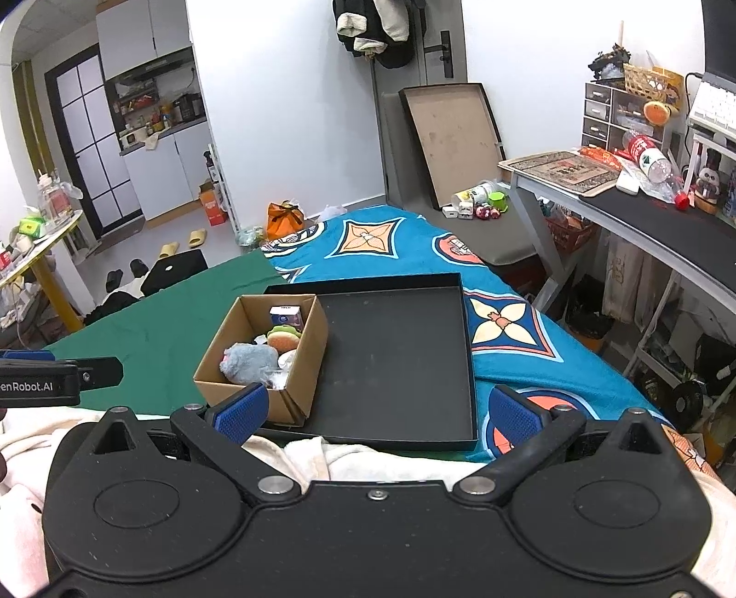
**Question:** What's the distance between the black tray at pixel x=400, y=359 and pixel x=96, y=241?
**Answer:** 3.40 m.

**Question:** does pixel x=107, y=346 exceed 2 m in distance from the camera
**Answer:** No.

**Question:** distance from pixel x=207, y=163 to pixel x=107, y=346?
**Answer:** 1.44 m.

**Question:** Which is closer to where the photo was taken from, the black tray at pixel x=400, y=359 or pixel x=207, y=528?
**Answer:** Pixel x=207, y=528.

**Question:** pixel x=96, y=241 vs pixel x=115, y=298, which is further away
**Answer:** Pixel x=96, y=241.

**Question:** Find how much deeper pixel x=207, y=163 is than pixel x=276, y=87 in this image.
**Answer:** 0.33 m.

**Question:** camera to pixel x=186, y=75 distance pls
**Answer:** 2.16 m.

